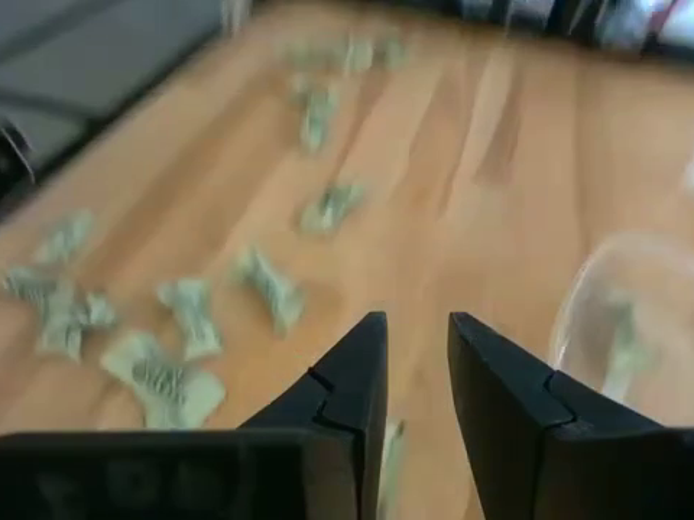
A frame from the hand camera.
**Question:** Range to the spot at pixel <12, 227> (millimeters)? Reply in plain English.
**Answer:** Measured from the camera, the spot at pixel <12, 227> is 314 mm away.

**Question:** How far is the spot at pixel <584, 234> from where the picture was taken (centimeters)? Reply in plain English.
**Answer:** The spot at pixel <584, 234> appears at a camera distance of 32.8 cm.

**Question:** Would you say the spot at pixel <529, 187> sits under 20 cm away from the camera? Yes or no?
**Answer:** No.

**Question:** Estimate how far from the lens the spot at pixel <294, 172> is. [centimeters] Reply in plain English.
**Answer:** The estimated depth of the spot at pixel <294, 172> from the camera is 36.1 cm.

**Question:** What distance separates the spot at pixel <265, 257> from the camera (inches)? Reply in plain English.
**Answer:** The estimated depth of the spot at pixel <265, 257> from the camera is 11.8 in.

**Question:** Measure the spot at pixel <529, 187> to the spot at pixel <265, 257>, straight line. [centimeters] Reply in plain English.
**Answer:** The estimated distance from the spot at pixel <265, 257> to the spot at pixel <529, 187> is 21.1 cm.

